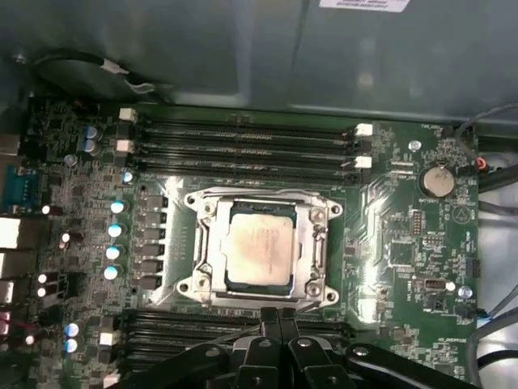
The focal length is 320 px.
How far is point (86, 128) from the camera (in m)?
0.205
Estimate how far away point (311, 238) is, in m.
0.202
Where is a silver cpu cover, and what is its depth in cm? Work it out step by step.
Location: (315, 244)
Edge pixels: (195, 245), (326, 251)
Span in pixels = √((326 - 195)² + (251 - 245)²) = 131 px
Actual span ≈ 8.3 cm
Depth = focal length × actual span / span in pixels = 320 × 8.3 / 131 = 20.3 cm
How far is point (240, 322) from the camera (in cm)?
20.0
